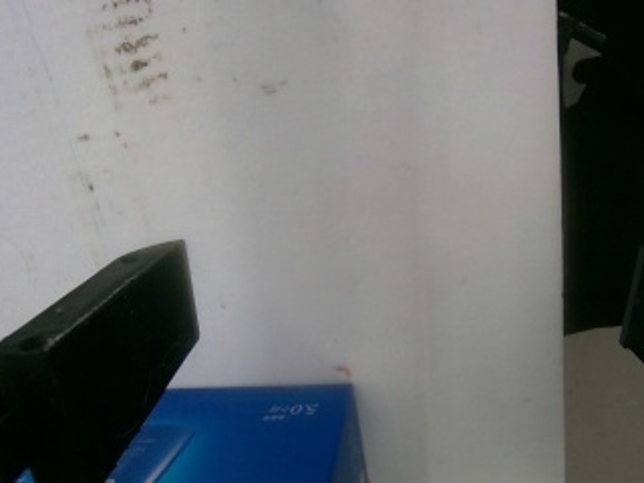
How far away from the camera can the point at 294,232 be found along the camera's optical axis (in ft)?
0.924

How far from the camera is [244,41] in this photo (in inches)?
10.09

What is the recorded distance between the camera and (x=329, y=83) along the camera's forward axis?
0.831 ft

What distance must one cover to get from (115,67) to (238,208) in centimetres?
11.1

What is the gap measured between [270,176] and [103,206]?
0.384 feet

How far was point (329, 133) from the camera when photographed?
261 mm

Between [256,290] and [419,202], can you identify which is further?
[256,290]

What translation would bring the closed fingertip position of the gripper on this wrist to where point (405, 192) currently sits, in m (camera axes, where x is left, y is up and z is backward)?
(-0.030, 0.037, -0.149)

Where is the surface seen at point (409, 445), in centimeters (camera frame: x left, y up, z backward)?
(-6.3, -14.7, -30.8)

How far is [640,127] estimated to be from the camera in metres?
0.322

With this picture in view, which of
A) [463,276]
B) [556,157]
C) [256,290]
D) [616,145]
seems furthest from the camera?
[616,145]

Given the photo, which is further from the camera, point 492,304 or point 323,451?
point 492,304

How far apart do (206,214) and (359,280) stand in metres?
0.108

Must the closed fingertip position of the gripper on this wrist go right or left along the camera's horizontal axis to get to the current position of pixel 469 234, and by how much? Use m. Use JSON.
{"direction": "right", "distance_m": 0.070}

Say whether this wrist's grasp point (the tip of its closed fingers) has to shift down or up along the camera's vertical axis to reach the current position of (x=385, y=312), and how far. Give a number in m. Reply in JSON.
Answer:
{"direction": "down", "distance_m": 0.039}

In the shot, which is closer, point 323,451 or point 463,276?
point 323,451

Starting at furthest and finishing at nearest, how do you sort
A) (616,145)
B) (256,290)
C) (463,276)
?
(616,145)
(256,290)
(463,276)

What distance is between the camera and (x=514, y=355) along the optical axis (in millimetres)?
275

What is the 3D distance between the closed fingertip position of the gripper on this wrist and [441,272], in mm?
168

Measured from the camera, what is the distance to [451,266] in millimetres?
268

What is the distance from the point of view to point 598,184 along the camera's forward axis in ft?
1.106

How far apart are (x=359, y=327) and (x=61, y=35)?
256 mm

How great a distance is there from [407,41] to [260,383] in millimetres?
244

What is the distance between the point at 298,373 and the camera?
30.9cm

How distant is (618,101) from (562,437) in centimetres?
26.7

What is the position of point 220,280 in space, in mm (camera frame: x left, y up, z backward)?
(67, -26, -301)

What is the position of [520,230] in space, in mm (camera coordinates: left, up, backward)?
(-120, 7, -253)
